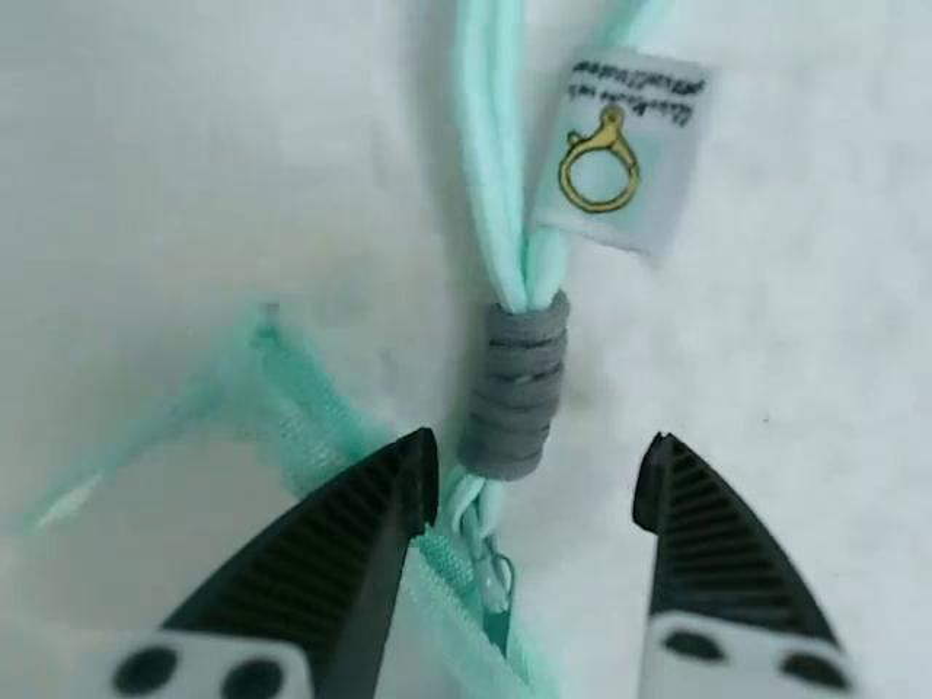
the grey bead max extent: 39 mm
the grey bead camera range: 142 mm
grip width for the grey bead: 18 mm
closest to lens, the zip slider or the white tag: The white tag
